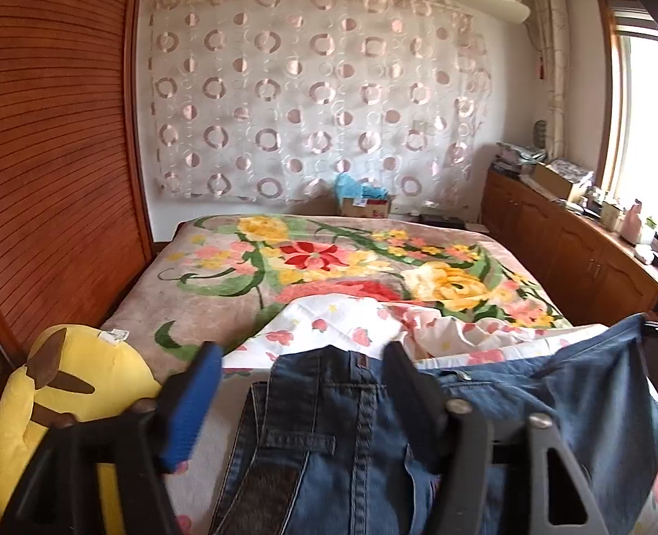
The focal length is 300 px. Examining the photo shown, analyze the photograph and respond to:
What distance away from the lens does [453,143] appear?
1.715m

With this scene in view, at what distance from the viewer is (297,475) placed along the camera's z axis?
16.7 centimetres

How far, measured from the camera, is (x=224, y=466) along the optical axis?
17.7 cm

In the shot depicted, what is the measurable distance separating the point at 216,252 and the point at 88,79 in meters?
0.673

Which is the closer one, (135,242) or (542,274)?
(135,242)

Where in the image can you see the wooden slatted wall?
(33, 166)

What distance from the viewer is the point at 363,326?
0.639 meters

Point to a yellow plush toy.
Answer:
(58, 412)

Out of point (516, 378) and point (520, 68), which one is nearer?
point (516, 378)

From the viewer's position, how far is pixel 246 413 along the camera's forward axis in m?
0.217

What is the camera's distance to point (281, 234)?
1093mm

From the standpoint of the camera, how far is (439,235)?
4.174 feet

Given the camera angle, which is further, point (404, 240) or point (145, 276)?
point (404, 240)

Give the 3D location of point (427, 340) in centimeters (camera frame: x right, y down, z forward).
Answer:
(20.8, 15.1, 59.2)

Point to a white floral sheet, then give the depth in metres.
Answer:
(309,326), 0.596 metres

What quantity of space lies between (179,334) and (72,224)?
15.04 inches

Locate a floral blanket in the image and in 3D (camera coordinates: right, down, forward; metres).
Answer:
(333, 263), at (0.016, -0.013, 0.980)

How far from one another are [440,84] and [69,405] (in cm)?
210.2

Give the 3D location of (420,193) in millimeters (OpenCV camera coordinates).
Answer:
(608, -483, 1884)

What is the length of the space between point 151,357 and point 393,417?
0.468 metres

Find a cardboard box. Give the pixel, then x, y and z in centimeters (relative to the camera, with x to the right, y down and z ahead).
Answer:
(365, 205), at (21.1, -35.5, 168.5)

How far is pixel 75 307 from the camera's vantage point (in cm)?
51.8
